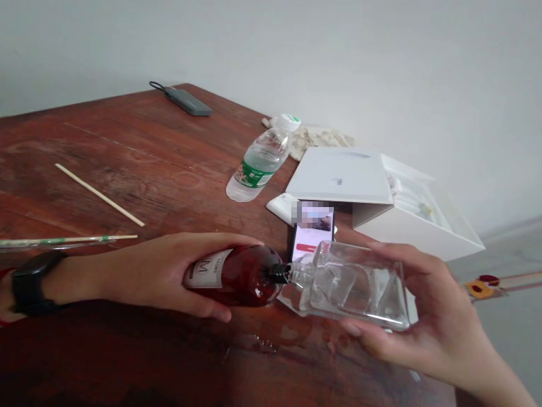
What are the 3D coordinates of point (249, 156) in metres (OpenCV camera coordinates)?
(-0.034, -0.099, 0.341)

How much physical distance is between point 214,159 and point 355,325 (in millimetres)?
455

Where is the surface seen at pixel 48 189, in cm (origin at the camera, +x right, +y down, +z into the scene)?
(-30.4, -2.6, 30.2)

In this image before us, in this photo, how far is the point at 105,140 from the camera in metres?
0.410

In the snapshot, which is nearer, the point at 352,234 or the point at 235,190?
the point at 235,190

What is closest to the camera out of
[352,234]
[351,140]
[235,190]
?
[235,190]

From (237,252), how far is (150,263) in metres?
0.077

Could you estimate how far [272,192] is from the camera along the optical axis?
484 mm

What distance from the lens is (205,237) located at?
229 mm

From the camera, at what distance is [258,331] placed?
0.961 feet

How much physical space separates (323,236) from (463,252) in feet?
1.011

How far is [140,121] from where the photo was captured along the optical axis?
49.2 cm

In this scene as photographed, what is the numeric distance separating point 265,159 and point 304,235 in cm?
18.5

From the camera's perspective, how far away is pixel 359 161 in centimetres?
55.9

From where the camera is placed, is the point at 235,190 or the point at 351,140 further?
the point at 351,140

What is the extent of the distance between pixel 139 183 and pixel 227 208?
158mm

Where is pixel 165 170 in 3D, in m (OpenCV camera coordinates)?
(-0.200, -0.084, 0.416)

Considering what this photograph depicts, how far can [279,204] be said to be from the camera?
0.439 metres

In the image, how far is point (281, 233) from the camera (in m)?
0.415

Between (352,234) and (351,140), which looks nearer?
(352,234)

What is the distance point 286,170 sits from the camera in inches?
23.05

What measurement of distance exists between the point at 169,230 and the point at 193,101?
520 mm

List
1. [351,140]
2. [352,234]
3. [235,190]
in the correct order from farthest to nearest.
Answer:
1. [351,140]
2. [352,234]
3. [235,190]
